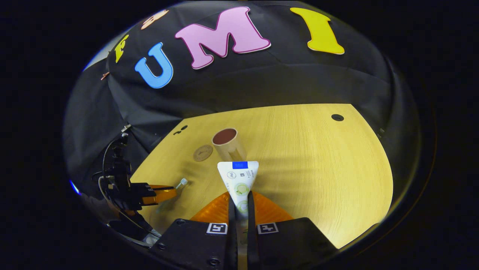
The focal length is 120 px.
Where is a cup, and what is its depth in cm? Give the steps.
Pixel: (230, 148)
Endpoints: (218, 151), (240, 142)
Span in the image = sqrt((240 - 218)^2 + (151 - 142)^2) = 24 px
Physical span ≈ 6.7 cm
Depth = focal length * physical span / span in the image = 120 * 6.7 / 24 = 33.5 cm
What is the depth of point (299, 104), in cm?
52.6
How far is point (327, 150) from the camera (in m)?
0.280
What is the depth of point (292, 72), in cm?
39.2
